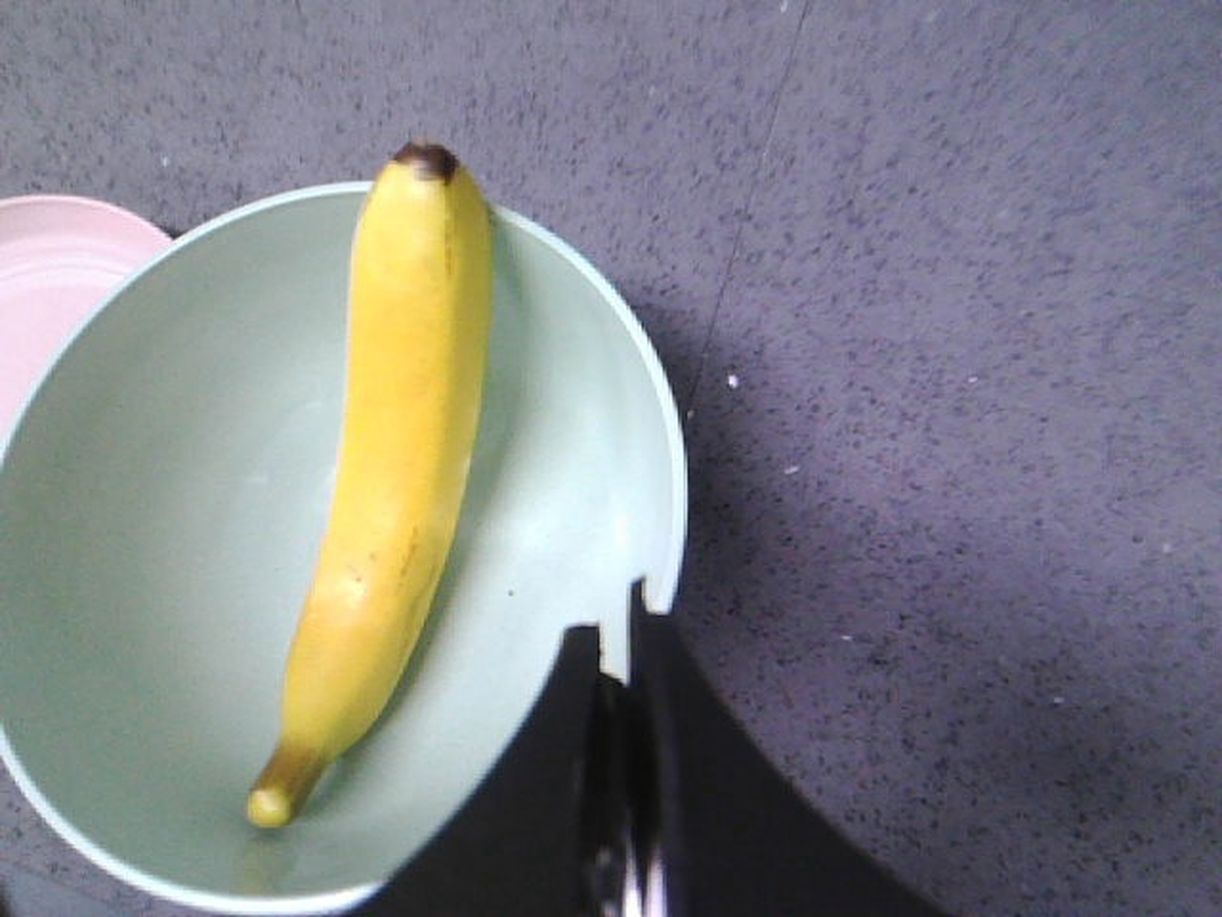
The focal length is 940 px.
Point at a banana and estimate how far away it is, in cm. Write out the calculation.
Position in the image: (422, 243)
Opposite edges: (335, 756), (449, 154)
Apparent span = √((449 - 335)² + (756 - 154)²) = 613 px
True span ≈ 17.6 cm
Depth = focal length · true span / apparent span = 940 · 17.6 / 613 = 27.0 cm
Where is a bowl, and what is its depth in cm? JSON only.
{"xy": [167, 472], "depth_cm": 31.0}
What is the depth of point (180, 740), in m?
0.27
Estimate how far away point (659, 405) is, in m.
0.24
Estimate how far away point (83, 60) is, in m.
0.44
